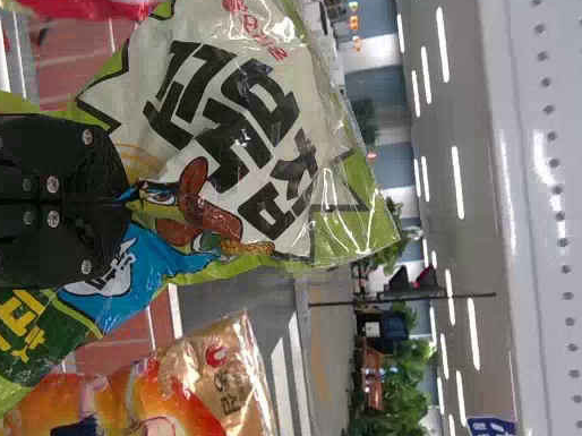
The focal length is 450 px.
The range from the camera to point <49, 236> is 13.0 cm.
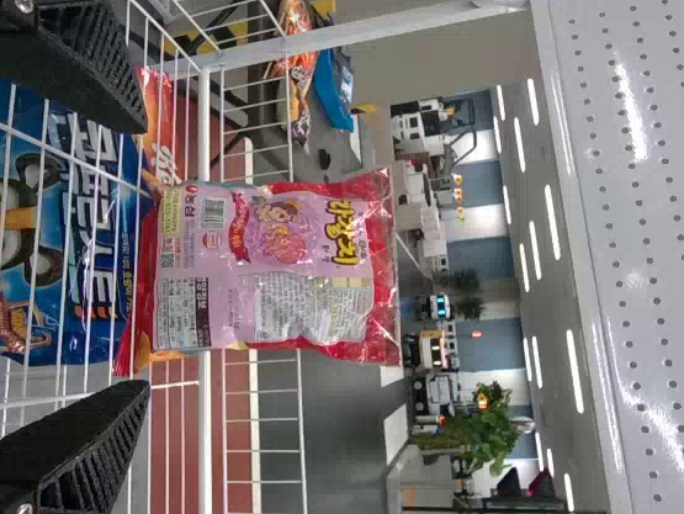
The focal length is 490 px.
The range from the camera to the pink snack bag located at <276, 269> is 38.1 cm.
